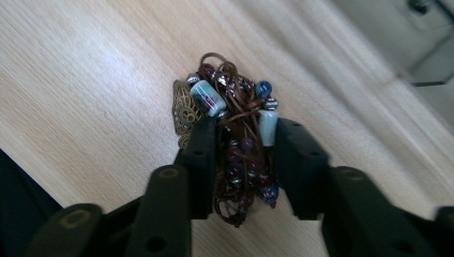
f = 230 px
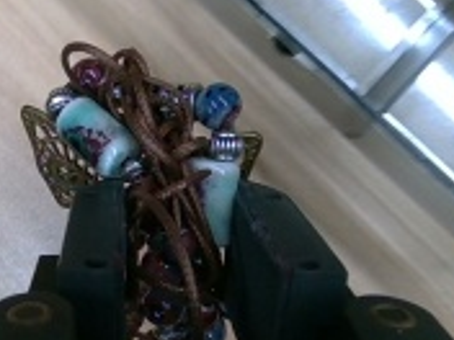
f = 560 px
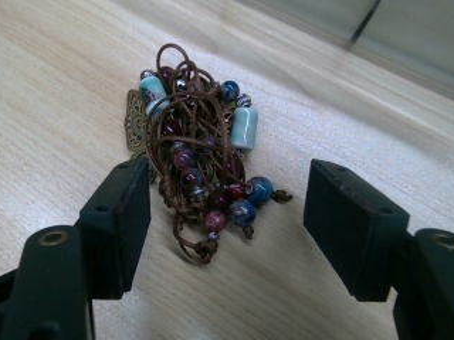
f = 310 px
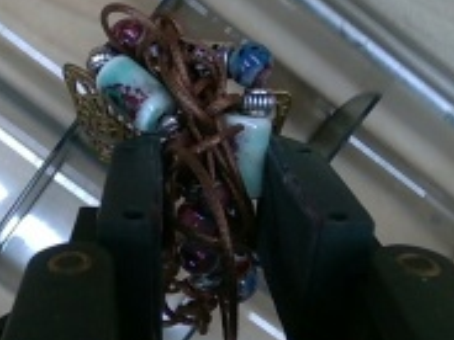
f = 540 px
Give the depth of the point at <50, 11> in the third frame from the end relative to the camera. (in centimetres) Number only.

16.1

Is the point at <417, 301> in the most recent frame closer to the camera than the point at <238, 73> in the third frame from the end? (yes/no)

Yes

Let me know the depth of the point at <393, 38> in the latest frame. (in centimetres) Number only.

17.0

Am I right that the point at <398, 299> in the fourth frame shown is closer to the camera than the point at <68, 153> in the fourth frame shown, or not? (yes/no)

Yes

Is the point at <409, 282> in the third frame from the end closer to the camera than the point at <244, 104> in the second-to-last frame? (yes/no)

No

